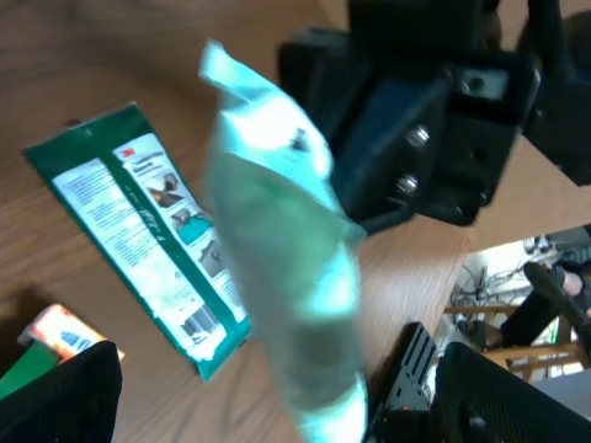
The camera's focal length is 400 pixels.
range to pixel <345, 42>:
15.9 centimeters
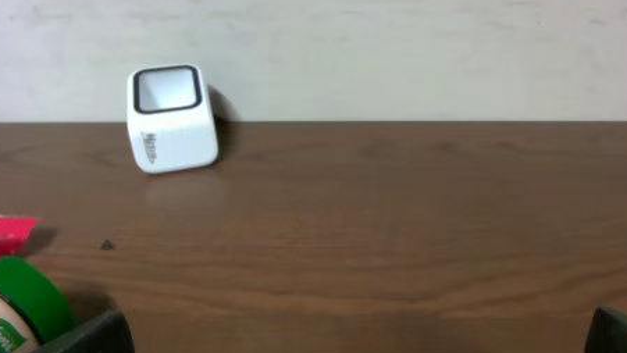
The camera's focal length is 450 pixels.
range to pixel <385, 282>:
34.1 centimeters
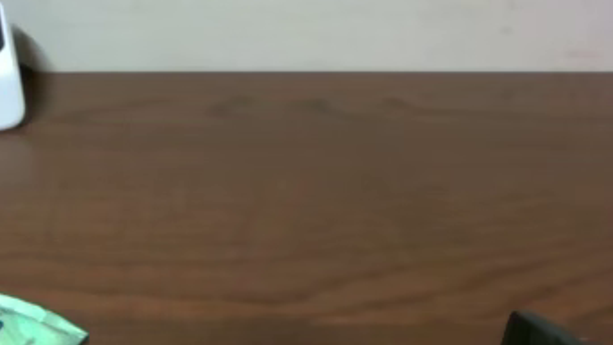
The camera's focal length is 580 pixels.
range to pixel <315, 161>:
46.6 centimeters
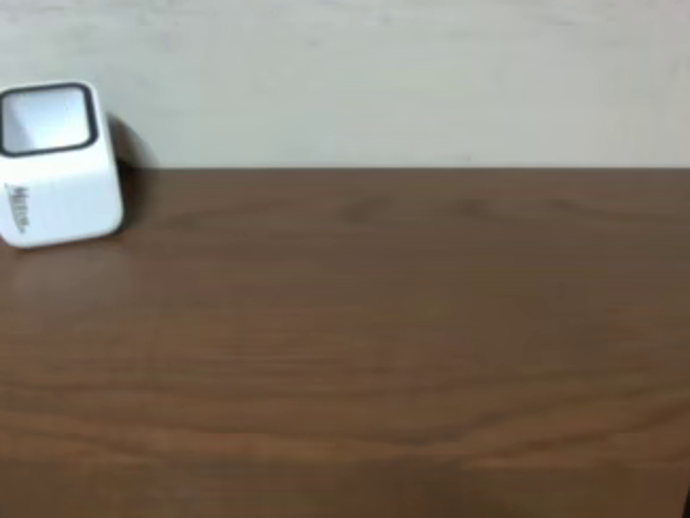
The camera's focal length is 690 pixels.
range to pixel <298, 406>:
35.2 centimeters
